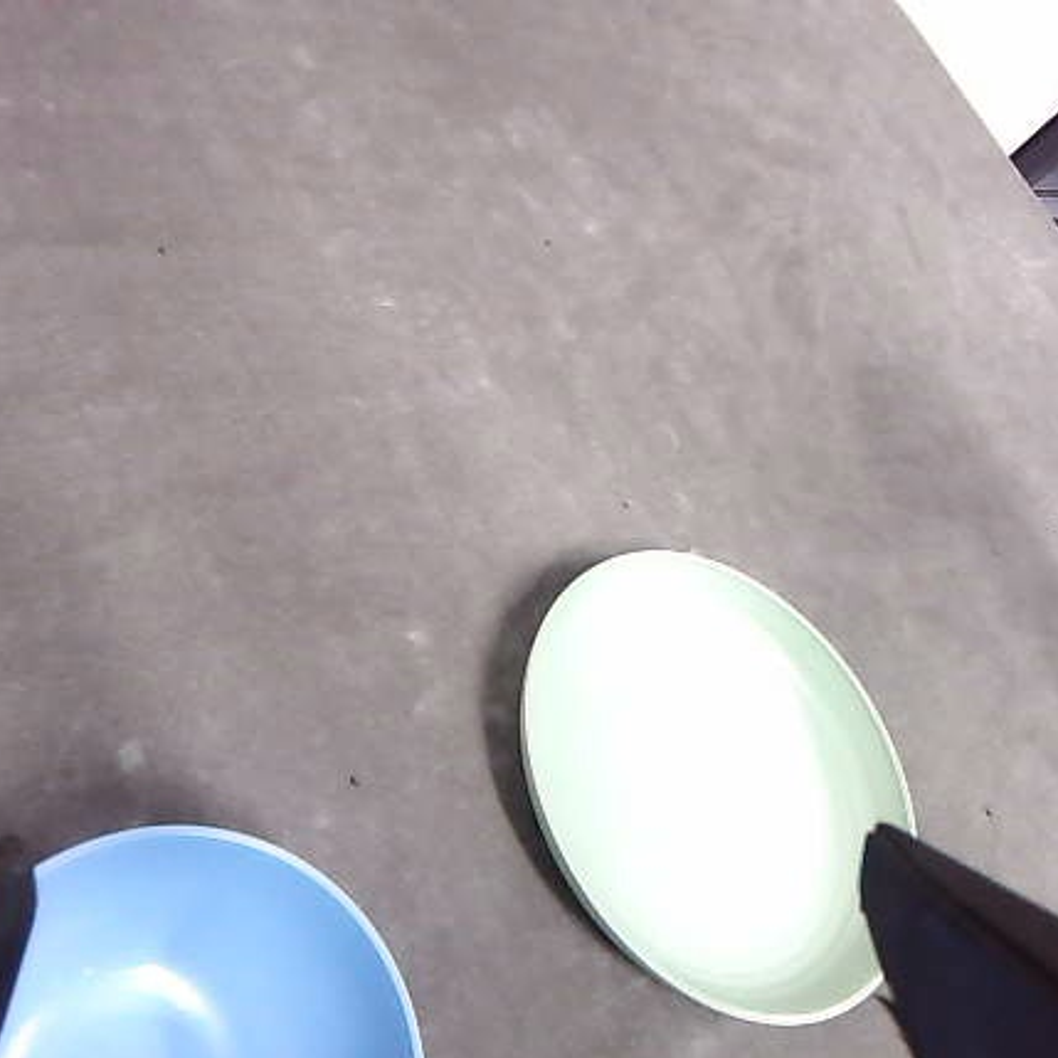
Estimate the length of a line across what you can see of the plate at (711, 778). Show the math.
Physical size ~ 20.1 cm
Edges: (605, 564), (832, 1018)
Size in pixels = sqrt((832 - 605)**2 + (1018 - 564)**2) = 508 px
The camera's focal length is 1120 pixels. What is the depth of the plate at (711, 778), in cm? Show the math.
Distance from the camera = focal length * physical size / size in pixels = 1120 * 20.1 / 508 = 44.3 cm
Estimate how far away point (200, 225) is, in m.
0.494
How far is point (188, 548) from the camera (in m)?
0.416
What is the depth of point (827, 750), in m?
0.523
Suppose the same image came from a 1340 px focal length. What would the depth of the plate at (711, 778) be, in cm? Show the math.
Distance from the camera = focal length * physical size / size in pixels = 1340 * 20.1 / 508 = 53.0 cm
